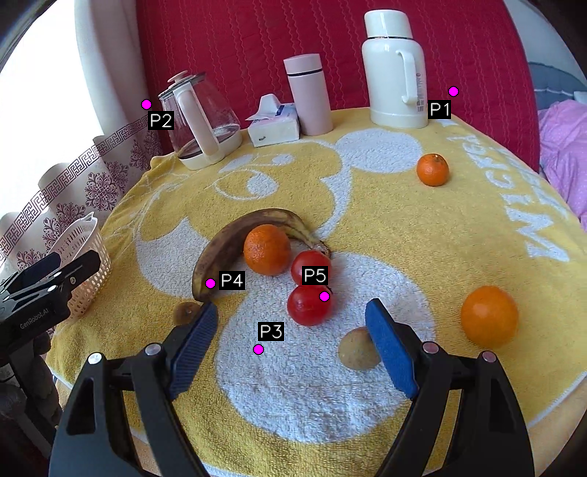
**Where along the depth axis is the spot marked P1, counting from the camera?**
About 525 millimeters

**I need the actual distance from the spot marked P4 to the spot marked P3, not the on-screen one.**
About 70 millimeters

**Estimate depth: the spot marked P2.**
About 701 millimeters

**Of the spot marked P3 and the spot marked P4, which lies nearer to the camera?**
The spot marked P3

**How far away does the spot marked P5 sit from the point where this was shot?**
About 139 millimeters

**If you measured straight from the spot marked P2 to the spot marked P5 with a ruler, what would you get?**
About 1073 millimeters

